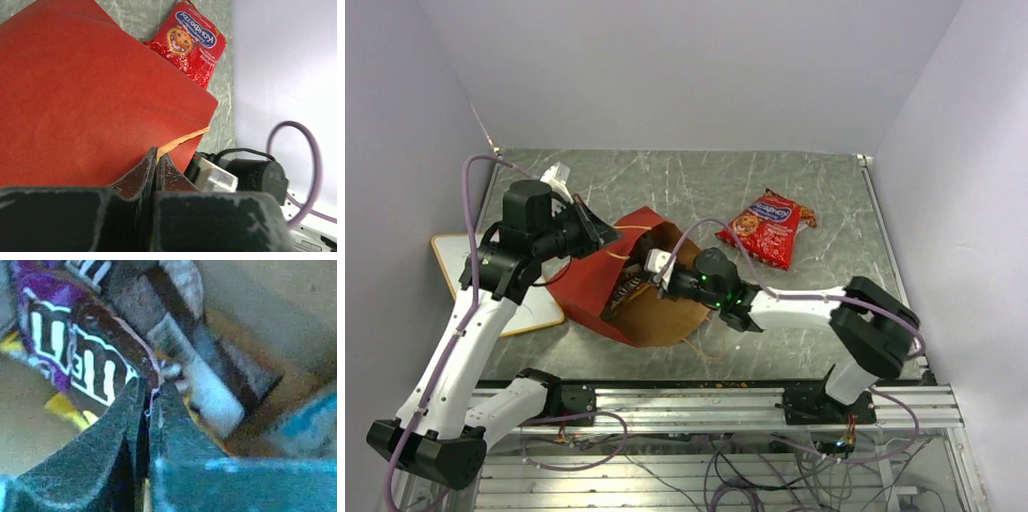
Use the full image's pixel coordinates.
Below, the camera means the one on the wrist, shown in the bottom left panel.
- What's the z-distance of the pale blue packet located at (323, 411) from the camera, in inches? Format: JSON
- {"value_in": 11.6}
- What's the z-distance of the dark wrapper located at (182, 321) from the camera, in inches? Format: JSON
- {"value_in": 11.2}
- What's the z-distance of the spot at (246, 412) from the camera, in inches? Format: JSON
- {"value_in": 11.9}
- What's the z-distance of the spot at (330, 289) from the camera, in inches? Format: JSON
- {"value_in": 11.0}
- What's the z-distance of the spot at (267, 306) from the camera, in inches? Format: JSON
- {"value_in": 11.6}
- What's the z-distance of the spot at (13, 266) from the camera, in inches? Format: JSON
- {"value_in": 11.1}
